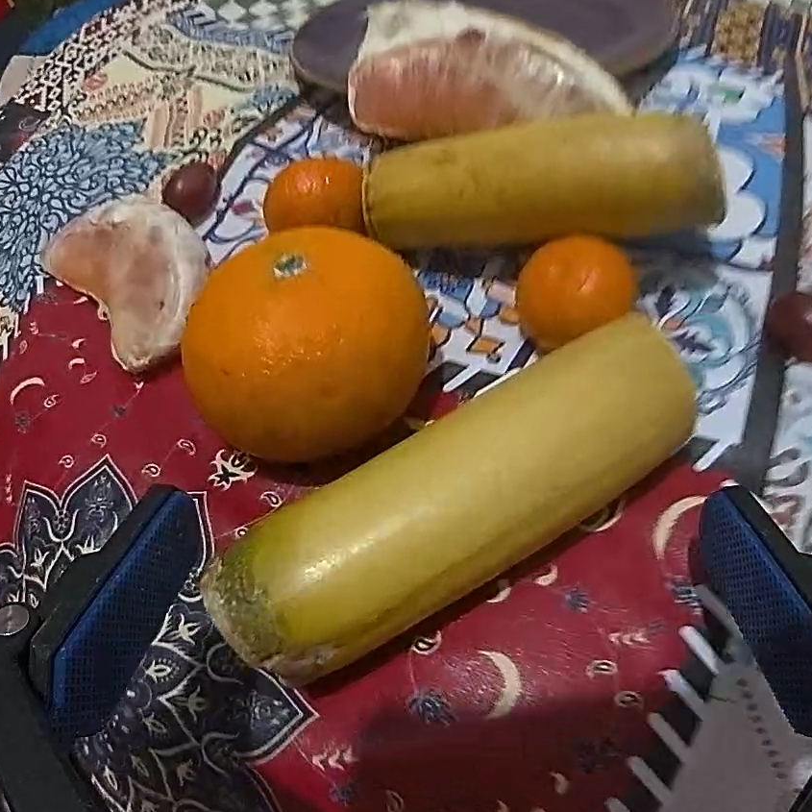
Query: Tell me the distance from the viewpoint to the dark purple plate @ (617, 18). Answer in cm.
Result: 26.3 centimetres
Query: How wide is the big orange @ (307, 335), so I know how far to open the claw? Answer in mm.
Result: 60 millimetres
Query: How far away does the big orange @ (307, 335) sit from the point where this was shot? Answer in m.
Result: 0.124 metres
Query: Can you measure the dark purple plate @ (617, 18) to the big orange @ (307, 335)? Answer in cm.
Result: 24.0 centimetres
